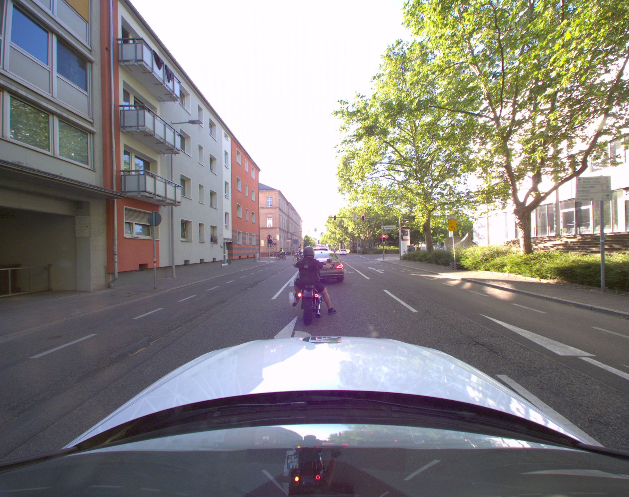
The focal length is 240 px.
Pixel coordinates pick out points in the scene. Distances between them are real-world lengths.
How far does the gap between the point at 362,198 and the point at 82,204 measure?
20.2 m

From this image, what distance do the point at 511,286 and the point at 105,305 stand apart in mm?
13639

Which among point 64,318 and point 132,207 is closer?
point 64,318

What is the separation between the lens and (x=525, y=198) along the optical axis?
1083cm

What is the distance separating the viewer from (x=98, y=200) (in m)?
9.20

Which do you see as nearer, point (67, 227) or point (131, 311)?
point (131, 311)

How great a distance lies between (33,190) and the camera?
23.4 feet

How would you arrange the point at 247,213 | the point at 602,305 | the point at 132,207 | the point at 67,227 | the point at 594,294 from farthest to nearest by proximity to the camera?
the point at 247,213 > the point at 132,207 > the point at 67,227 > the point at 594,294 > the point at 602,305

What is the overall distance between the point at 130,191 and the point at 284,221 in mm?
47190

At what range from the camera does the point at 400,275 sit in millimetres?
13266

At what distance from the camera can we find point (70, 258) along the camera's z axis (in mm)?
9045

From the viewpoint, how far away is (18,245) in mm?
9089

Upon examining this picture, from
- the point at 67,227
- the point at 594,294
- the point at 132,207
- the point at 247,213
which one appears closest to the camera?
the point at 594,294

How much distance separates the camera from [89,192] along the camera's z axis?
26.5 ft

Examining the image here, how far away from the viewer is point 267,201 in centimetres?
4898

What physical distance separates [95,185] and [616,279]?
18008 millimetres

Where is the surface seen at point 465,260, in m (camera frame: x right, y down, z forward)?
(8.81, 0.81, 14.14)

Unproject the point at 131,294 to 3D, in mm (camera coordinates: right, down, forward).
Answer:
(-6943, 1740, 8726)

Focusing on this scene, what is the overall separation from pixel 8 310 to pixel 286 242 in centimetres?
5162

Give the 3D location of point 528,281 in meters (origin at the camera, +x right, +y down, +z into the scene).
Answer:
(8.41, 1.36, 9.43)

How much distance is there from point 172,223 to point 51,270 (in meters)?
5.11

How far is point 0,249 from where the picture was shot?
9106 mm

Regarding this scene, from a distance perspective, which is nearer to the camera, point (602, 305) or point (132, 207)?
point (602, 305)
